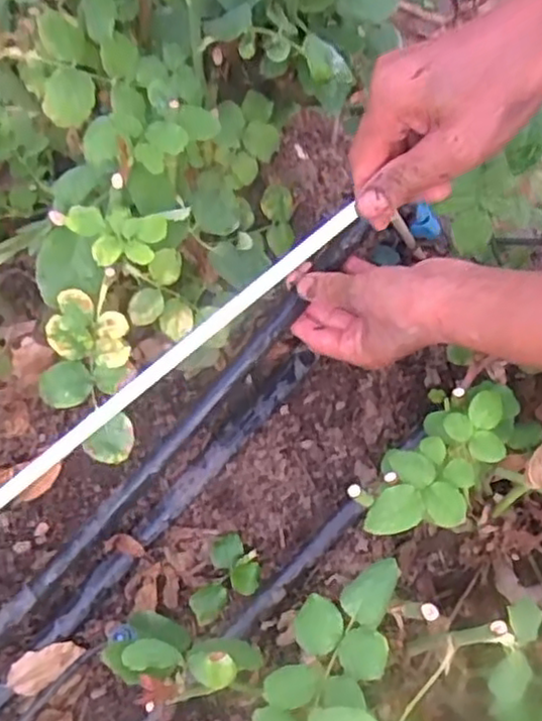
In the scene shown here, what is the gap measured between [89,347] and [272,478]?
0.192 meters

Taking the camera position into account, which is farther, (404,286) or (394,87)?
(404,286)

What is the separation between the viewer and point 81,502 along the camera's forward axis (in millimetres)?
580

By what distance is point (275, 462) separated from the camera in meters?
0.580

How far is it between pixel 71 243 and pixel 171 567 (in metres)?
0.257

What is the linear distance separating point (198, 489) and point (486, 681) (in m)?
0.259

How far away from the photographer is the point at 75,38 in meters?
0.457

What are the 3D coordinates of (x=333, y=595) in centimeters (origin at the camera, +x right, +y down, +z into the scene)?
(4.6, 17.5, 52.0)

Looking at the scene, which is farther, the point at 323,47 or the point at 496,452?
the point at 323,47

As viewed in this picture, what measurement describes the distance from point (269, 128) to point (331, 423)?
23.4cm

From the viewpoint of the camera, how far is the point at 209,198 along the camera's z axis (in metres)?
0.476

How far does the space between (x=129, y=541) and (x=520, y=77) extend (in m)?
0.413

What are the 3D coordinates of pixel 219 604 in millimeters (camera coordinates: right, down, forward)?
(-39, 188, 543)

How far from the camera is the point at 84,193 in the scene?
1.501ft

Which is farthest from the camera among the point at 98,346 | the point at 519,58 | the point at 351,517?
the point at 351,517

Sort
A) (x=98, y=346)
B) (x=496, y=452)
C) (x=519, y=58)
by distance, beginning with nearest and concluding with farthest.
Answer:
(x=519, y=58), (x=496, y=452), (x=98, y=346)

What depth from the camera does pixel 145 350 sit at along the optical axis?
60.1cm

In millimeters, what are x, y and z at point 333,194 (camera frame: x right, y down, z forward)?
(64, -167, 737)

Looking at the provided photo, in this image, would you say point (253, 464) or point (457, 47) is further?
point (253, 464)

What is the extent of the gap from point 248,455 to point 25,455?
0.176 meters

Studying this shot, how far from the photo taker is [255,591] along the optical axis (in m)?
0.534

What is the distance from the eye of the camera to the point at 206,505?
1.879 feet

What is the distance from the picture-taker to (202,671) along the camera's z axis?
0.415m
